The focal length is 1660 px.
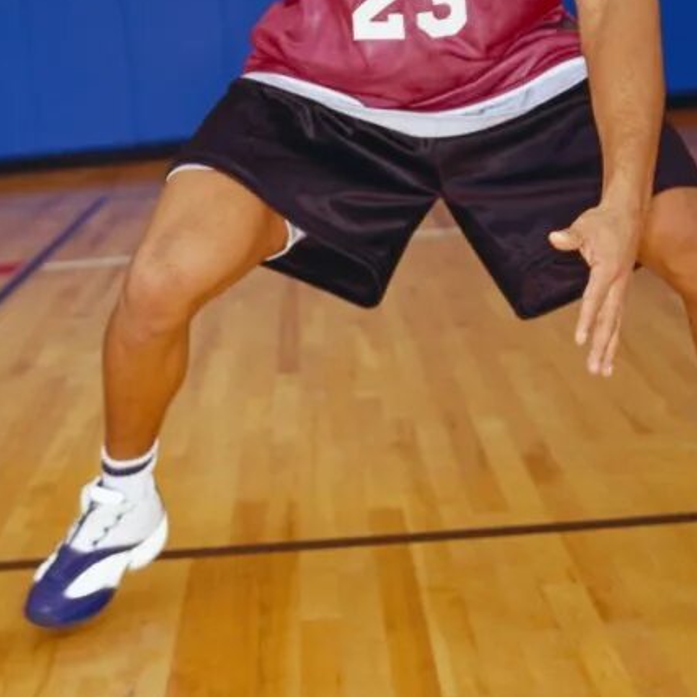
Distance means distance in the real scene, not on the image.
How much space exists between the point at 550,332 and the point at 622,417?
36.4 inches

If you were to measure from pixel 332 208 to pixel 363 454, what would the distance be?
1012 millimetres

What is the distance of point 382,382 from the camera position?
13.0 feet

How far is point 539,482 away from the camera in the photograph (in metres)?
3.10

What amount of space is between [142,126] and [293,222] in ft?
22.5

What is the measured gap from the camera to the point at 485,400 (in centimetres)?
373

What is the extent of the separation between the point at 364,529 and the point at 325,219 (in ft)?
2.24

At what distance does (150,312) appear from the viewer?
2404 millimetres

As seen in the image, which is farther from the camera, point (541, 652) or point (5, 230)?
point (5, 230)

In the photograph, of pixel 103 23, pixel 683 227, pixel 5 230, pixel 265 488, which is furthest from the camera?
pixel 103 23

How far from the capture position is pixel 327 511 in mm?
3001

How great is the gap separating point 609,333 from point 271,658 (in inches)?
28.2

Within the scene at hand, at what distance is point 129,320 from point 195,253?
15cm

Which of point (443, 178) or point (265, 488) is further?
point (265, 488)

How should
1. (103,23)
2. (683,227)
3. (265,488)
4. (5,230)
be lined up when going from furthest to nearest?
(103,23) > (5,230) > (265,488) > (683,227)

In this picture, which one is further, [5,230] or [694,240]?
[5,230]

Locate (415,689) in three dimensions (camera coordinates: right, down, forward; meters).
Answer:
(0.09, 0.45, 2.23)

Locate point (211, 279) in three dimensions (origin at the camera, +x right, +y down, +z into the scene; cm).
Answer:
(-20, -10, 239)

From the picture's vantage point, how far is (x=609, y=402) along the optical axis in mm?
3630

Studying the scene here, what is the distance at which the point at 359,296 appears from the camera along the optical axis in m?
2.53

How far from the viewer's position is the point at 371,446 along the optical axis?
11.2ft

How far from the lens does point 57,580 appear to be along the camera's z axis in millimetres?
2495

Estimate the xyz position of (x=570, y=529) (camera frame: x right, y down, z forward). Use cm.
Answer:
(37, 30, 282)
